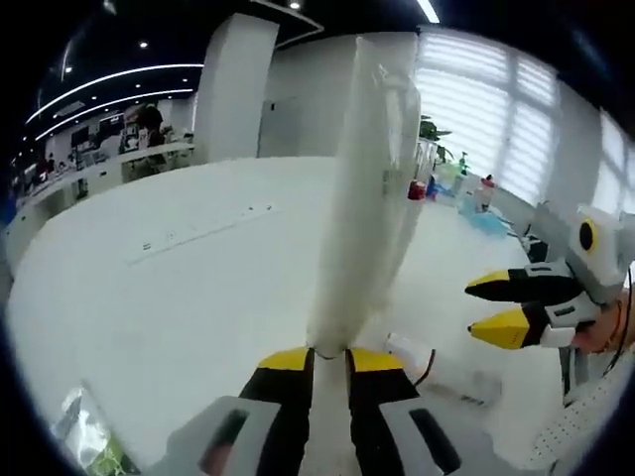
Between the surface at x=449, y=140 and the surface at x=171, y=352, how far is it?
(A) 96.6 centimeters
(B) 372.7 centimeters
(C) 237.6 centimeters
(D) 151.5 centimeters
(C) 237.6 centimeters
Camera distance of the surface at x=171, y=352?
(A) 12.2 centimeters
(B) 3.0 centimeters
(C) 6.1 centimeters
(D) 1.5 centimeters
(A) 12.2 centimeters
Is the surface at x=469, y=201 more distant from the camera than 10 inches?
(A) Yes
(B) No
(A) Yes
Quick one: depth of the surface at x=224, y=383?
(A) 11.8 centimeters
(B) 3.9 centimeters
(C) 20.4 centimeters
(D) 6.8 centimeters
(A) 11.8 centimeters
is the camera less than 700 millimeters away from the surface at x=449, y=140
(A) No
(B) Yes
(A) No
